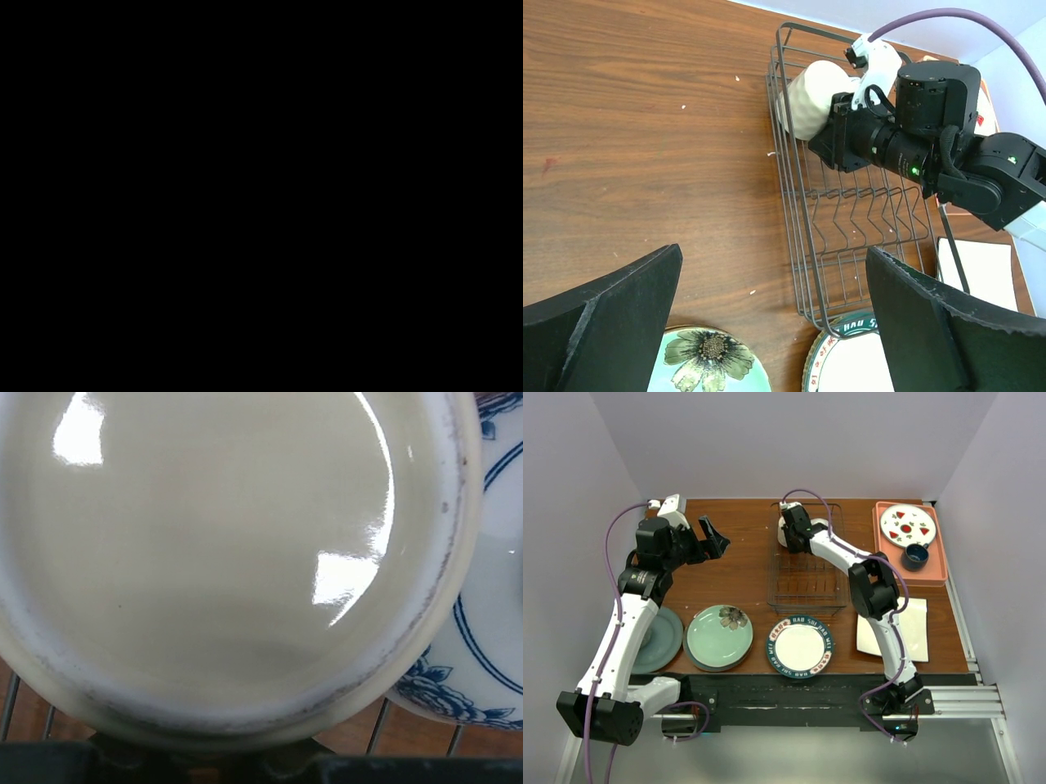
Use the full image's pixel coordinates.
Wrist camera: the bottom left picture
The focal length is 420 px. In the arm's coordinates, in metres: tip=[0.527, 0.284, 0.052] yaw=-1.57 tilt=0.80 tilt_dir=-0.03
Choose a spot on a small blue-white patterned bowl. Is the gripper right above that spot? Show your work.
Small blue-white patterned bowl: at (500, 601)
Where the gripper would land: (205, 668)
Offset right in the picture ≈ 0.070 m
Offset up in the picture ≈ 0.026 m
Picture right, in the arm's axes = (cos(yaw), sin(yaw)) = (cos(-1.57), sin(-1.57)) = (0.001, -1.000)
Picture up, in the arm's axes = (-sin(yaw), cos(yaw)) = (1.000, 0.001)
Move = offset right · picture right + offset up · picture up = 0.070 · (0.001, -1.000) + 0.026 · (1.000, 0.001) = (0.026, -0.070) m
Goal = tip + move = (0.527, 0.284) + (0.026, -0.070) = (0.553, 0.214) m
Length of the move = √(0.026² + (-0.070)²) = 0.075 m
Lined up (within 0.02 m)? 0.075 ≥ 0.02, so no
